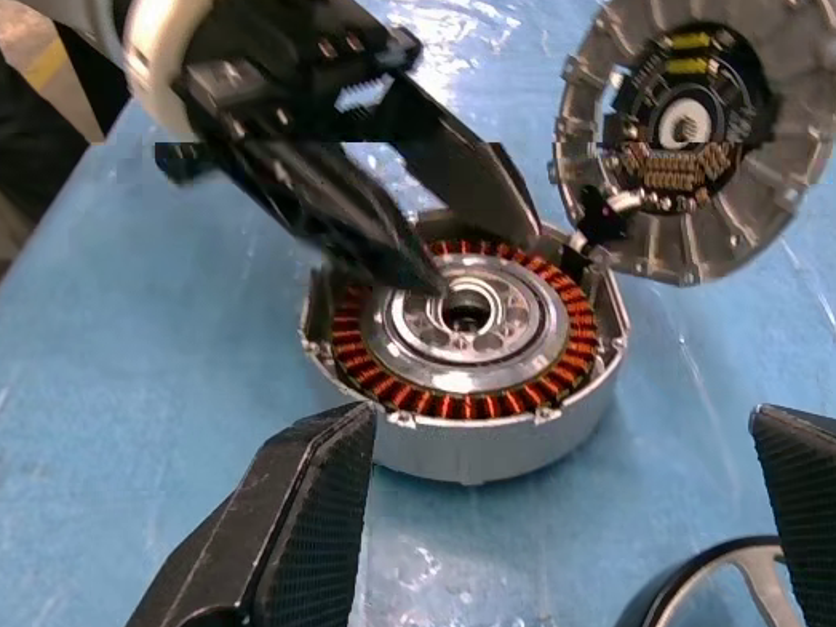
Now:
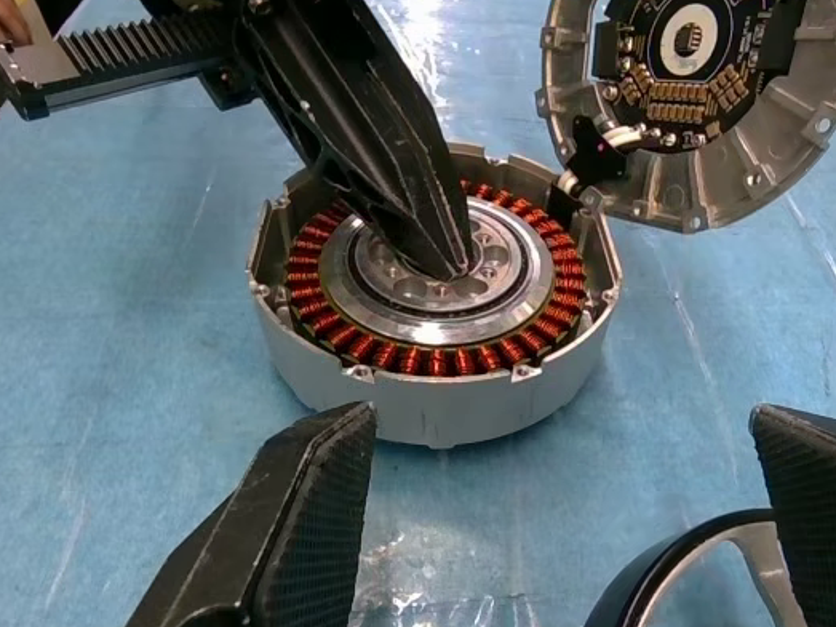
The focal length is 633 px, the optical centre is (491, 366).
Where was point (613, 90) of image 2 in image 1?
[614, 160]
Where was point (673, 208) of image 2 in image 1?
[670, 264]
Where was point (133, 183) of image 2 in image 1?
[186, 252]
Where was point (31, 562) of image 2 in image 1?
[118, 594]
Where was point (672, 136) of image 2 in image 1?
[667, 201]
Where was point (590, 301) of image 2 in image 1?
[602, 348]
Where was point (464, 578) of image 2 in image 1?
[497, 603]
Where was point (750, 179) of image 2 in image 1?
[733, 240]
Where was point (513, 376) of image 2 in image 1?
[536, 419]
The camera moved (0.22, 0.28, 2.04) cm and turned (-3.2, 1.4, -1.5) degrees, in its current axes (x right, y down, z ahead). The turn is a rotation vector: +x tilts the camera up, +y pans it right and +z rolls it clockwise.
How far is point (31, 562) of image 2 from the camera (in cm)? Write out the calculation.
Match in image 1: (118, 594)
Lens distortion: small
Without the rotation = (118, 594) rotated by (3.2, -1.4, 1.5) degrees = (98, 548)
Shift in x = 98 − 31 = 67 px
Pixels from centre = 98 − 491 = -393 px
Depth = (focal length × move right − pixels from centre × move ahead) / shift = (633 × 0.22 − (-393) × 2.04) / 67 = (139.26 − (-801.72)) / 67 = 940.98 / 67 = 14.0 cm
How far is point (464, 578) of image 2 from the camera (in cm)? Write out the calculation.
Match in image 1: (497, 603)
Lens distortion: small
Without the rotation = (497, 603) rotated by (3.2, -1.4, 1.5) degrees = (476, 563)
Shift in y = 563 − 578 = -15 px
Pixels from centre = 563 − 366 = 197 px
Depth = (focal length × move down − pixels from centre × move ahead) / shift = (633 × 0.28 − 197 × 2.04) / (-15) = (177.24 − 401.88) / (-15) = -224.64 / (-15) = 15.0 cm
